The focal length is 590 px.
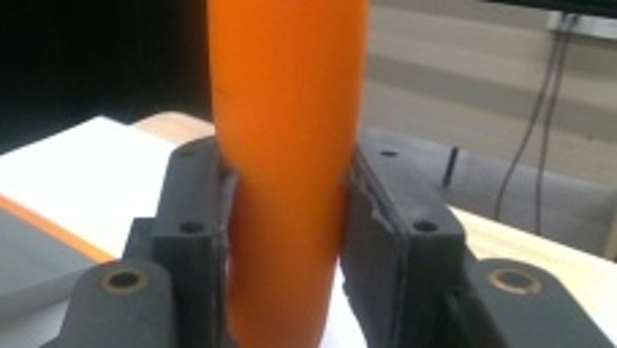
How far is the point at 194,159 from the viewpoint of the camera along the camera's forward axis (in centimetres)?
9.6

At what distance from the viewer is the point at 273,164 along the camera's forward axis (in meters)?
0.09

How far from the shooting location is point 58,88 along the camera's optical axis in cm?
141.6

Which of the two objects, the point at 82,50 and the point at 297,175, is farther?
the point at 82,50

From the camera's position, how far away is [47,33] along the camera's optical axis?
1.35 m

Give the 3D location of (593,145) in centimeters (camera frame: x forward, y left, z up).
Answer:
(141.9, -63.4, 6.7)

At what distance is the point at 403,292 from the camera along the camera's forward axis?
0.254 ft

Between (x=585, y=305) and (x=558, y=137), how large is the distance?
1093 mm

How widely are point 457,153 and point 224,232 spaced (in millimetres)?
1916

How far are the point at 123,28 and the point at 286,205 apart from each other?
61.46 inches

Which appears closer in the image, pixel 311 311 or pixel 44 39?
pixel 311 311

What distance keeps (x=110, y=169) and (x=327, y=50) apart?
472 mm

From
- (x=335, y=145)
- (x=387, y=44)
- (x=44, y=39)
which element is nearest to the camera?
(x=335, y=145)

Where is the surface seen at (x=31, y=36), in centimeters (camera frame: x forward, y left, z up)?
(130.9, 65.3, 32.4)

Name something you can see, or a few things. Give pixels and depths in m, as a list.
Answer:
- orange brush handle (286, 72): 0.084 m

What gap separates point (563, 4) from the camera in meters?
1.00

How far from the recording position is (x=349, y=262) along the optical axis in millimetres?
99

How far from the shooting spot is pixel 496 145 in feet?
4.96
